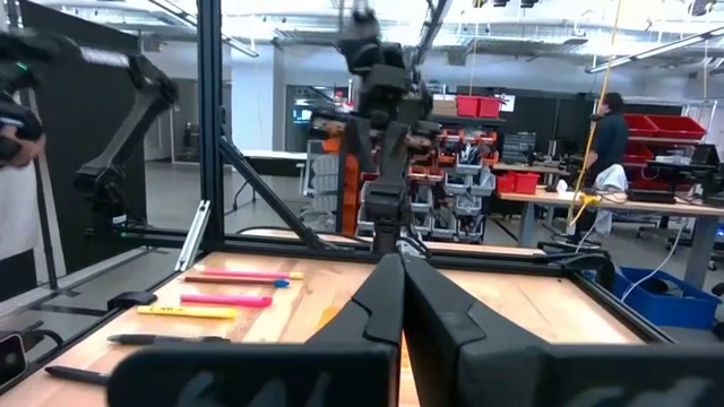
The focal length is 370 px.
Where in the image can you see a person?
[606,143]

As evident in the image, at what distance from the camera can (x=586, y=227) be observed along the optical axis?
10.329ft

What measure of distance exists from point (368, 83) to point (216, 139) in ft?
1.236

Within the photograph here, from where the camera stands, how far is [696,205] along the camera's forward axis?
2367mm

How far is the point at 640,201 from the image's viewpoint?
232.7 centimetres

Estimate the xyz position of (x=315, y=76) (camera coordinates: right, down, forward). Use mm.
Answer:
(-639, -1693, 4784)

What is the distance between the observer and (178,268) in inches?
25.83

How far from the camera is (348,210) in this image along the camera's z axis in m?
2.731

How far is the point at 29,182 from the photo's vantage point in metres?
2.053

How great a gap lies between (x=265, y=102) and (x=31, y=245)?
126.10 inches

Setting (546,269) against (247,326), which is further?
(546,269)

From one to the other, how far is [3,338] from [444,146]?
7.181ft

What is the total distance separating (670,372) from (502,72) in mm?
5105

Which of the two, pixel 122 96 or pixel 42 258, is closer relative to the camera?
pixel 42 258

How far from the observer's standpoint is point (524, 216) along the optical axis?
2.580 m

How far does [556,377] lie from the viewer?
34 millimetres

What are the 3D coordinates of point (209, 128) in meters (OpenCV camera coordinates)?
(-0.300, -0.150, 0.709)

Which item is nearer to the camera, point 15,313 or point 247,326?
point 247,326
